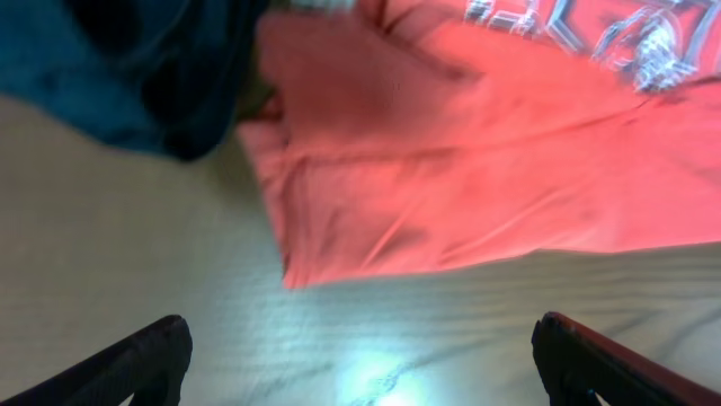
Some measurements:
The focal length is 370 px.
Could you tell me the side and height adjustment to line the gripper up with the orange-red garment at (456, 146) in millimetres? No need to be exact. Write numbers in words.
Right: fifty-eight millimetres and up: five millimetres

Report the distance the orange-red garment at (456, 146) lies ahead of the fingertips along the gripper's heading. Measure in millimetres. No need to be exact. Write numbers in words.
One hundred forty-six millimetres

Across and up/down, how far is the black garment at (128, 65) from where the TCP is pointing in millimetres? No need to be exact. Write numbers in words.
Left: eighty-four millimetres and up: fifty-nine millimetres

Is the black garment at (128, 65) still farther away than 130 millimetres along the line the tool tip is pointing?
Nope

